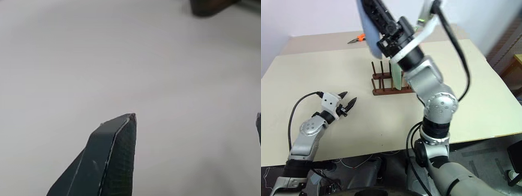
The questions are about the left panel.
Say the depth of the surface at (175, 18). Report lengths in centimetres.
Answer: Approximately 22.8 centimetres.
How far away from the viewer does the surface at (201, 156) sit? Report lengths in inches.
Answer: Approximately 4.8 inches.
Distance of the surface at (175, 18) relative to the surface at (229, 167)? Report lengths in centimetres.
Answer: Approximately 14.4 centimetres.
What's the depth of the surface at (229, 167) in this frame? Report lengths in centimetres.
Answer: Approximately 11.6 centimetres.
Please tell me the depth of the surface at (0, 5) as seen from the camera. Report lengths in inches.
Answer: Approximately 15.1 inches.
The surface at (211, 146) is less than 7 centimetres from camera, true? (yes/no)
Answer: No.
